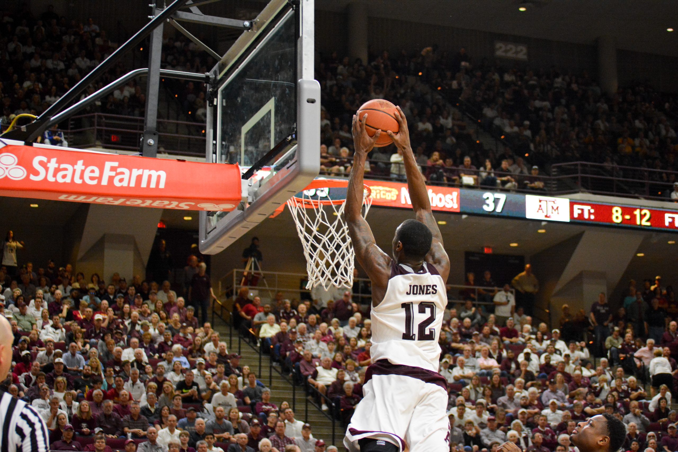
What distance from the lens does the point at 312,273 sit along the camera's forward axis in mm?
9602

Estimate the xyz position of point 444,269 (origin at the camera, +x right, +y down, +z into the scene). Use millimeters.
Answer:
(521, 216, 4004)

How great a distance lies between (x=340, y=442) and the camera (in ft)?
41.1

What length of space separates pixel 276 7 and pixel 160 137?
38.0 feet

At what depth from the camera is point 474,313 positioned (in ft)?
55.0

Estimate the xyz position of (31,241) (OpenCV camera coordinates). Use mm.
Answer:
(-6951, 341, 18312)

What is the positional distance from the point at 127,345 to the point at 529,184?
9737 millimetres

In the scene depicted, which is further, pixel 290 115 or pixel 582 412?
pixel 582 412

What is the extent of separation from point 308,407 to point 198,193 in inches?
337

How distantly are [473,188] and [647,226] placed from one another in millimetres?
4019

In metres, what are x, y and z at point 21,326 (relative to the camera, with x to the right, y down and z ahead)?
(-4.58, 1.46, 11.70)

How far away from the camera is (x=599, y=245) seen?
18875 mm

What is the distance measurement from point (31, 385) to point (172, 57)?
9.79m

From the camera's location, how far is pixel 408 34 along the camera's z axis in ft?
76.0

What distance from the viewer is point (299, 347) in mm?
13297

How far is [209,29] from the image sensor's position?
1145cm

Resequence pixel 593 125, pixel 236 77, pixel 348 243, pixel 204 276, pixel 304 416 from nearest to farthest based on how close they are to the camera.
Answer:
pixel 236 77
pixel 348 243
pixel 304 416
pixel 204 276
pixel 593 125

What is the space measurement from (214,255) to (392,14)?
8.57 meters

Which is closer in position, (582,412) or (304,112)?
(304,112)

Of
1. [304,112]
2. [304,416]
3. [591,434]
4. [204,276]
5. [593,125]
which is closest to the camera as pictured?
[591,434]

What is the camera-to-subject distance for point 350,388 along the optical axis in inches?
481

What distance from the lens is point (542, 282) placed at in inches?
807

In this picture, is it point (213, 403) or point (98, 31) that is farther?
point (98, 31)
